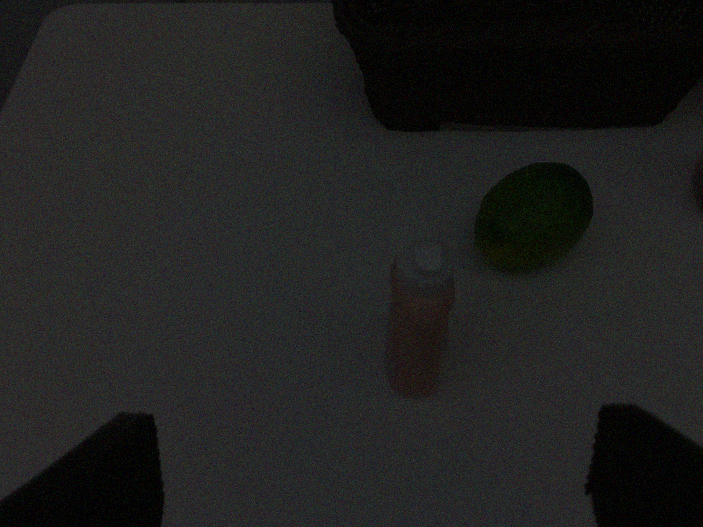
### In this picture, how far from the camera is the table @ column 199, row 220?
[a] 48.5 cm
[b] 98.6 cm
a

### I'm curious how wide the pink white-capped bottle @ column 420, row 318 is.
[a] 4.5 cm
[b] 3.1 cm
b

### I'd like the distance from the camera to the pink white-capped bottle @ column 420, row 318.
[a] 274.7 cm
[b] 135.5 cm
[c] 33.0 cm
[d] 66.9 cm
c

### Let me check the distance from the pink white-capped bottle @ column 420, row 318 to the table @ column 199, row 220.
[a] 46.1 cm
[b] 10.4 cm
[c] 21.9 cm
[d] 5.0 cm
c

